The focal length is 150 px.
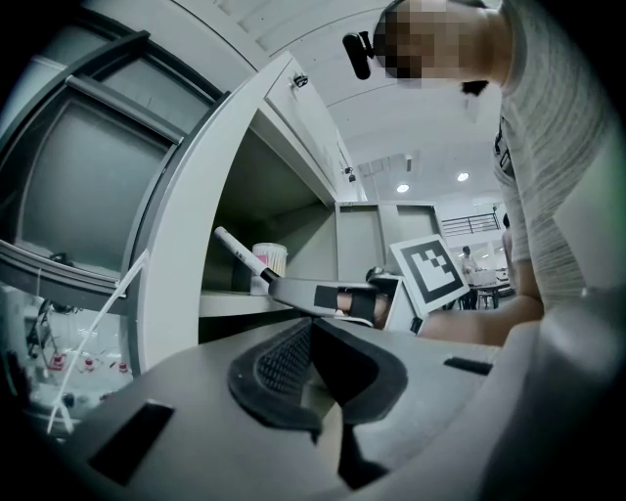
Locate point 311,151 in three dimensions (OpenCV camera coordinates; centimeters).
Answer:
(-0.3, -18.4, 24.5)

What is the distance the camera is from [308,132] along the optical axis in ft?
0.803

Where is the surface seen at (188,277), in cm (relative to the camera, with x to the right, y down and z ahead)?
(-7.0, 1.6, 6.8)

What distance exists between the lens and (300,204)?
0.392 metres

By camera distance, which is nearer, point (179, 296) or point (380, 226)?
point (179, 296)

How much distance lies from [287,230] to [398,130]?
1.972m

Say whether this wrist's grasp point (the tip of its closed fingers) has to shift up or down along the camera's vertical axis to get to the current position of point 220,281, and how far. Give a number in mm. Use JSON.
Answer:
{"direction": "down", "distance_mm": 55}

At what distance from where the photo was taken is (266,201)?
36.8 cm

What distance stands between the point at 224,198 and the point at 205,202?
1.074ft

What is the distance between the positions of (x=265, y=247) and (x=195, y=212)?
5.87 inches

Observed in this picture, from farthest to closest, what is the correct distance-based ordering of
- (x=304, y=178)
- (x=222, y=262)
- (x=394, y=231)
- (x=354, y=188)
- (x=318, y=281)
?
(x=354, y=188) → (x=222, y=262) → (x=394, y=231) → (x=304, y=178) → (x=318, y=281)

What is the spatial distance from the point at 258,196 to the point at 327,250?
0.215 m

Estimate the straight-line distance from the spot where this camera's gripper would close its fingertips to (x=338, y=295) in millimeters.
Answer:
24

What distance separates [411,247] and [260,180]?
297 mm

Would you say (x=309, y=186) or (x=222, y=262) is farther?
(x=222, y=262)

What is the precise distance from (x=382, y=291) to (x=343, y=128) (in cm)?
204.1

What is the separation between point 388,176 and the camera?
4.264m

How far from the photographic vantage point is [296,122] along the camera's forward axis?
0.675 feet

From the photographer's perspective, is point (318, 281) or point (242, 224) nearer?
point (318, 281)

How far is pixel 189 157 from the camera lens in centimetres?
7.0

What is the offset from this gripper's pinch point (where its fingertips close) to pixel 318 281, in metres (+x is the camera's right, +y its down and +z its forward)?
(-0.003, -0.025, 0.021)

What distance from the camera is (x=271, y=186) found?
308 mm

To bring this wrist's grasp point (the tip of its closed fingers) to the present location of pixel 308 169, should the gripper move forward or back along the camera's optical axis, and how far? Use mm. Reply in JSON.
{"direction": "forward", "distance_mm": 128}

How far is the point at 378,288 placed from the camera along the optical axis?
116mm

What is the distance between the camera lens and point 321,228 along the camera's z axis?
14.15 inches

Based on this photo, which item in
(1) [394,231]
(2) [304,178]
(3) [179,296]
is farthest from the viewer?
(1) [394,231]

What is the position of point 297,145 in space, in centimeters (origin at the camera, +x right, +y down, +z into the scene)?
(-2.4, -16.7, 20.6)
